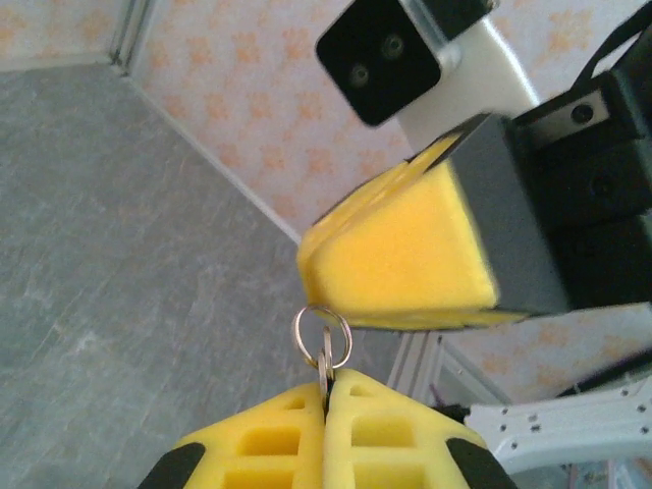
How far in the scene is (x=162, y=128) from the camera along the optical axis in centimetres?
66.6

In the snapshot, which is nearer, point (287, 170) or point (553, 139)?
point (553, 139)

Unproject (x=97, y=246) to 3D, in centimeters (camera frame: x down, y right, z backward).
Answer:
(0.1, -26.6, -47.2)

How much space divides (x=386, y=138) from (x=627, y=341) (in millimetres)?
510

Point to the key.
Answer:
(324, 358)

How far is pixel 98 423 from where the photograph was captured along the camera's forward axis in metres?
0.37

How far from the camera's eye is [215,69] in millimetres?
703

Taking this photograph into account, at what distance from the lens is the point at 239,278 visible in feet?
1.87

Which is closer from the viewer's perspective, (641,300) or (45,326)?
(641,300)

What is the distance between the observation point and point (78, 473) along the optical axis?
0.34 meters

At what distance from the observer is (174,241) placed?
541mm

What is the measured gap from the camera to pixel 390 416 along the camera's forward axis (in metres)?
0.07

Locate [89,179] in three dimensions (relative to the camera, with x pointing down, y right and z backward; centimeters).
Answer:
(-8.6, -30.4, -52.1)

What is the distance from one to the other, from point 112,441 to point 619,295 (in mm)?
411

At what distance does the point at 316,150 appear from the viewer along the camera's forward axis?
69.9cm

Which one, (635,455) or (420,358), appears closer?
(635,455)

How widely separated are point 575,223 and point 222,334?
1.468 feet

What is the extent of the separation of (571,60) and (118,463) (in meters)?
0.68
